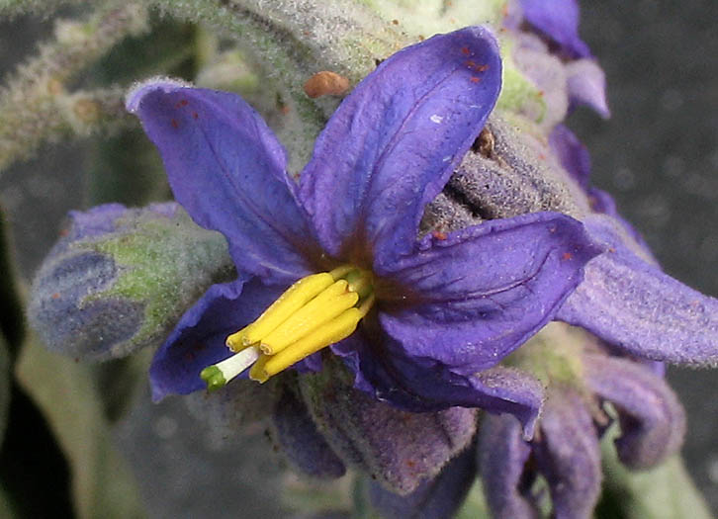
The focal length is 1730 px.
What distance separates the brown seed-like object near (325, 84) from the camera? 9.3 centimetres
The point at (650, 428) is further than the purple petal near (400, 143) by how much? 2.2 centimetres
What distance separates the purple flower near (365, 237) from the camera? 9.1 centimetres
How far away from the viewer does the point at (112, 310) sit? 9.9 centimetres
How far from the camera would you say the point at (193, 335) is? 9.4 centimetres
